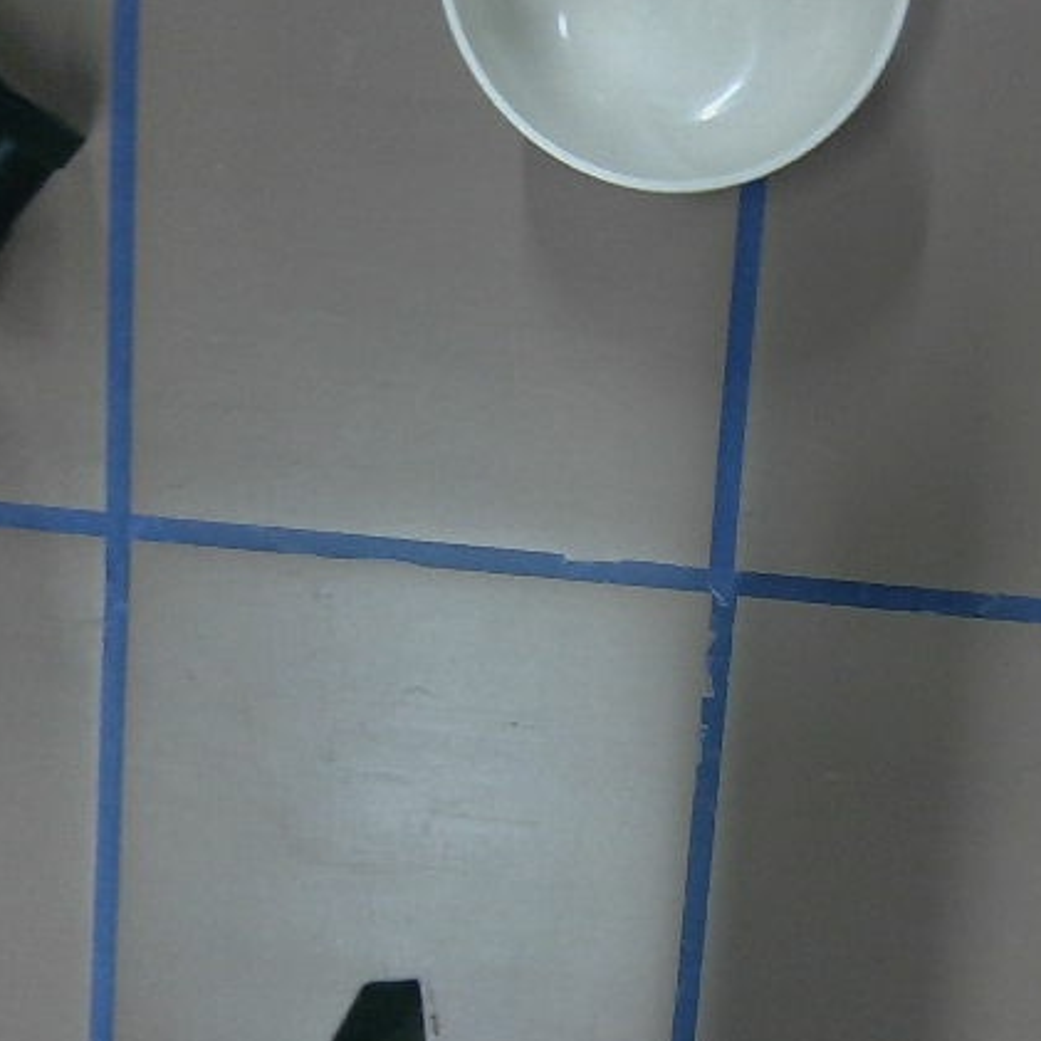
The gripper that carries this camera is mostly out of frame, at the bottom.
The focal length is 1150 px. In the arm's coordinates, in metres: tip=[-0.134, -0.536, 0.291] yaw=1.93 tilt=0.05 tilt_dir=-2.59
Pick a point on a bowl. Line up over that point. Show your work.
Bowl: at (658, 90)
Going straight down, the gripper lands at: (724, 685)
Offset right in the picture ≈ -0.020 m
Offset up in the picture ≈ 0.225 m
Picture right, in the arm's axes = (cos(yaw), sin(yaw)) = (cos(1.93), sin(1.93)) = (-0.352, 0.936)
Picture up, in the arm's axes = (-sin(yaw), cos(yaw)) = (-0.936, -0.352)
Move = offset right × picture right + offset up × picture up = -0.020 × (-0.352, 0.936) + 0.225 × (-0.936, -0.352) = (-0.204, -0.098) m
Target = tip + move = (-0.134, -0.536) + (-0.204, -0.098) = (-0.338, -0.634) m
Length of the move = √((-0.204)² + (-0.098)²) = 0.226 m
Lined up to begin with (within 0.02 m)? 0.226 ≥ 0.02, so no
